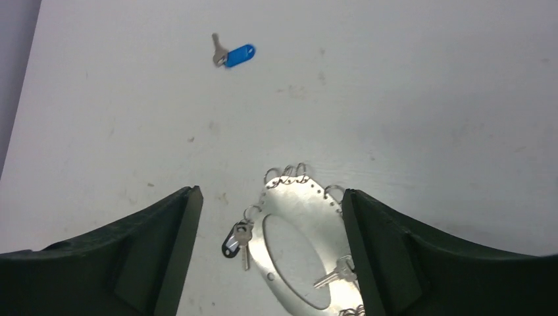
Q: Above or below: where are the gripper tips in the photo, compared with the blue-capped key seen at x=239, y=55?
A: below
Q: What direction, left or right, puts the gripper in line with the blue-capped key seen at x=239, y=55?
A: left
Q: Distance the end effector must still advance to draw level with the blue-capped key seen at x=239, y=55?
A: 265mm
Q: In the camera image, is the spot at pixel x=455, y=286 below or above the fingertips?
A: below
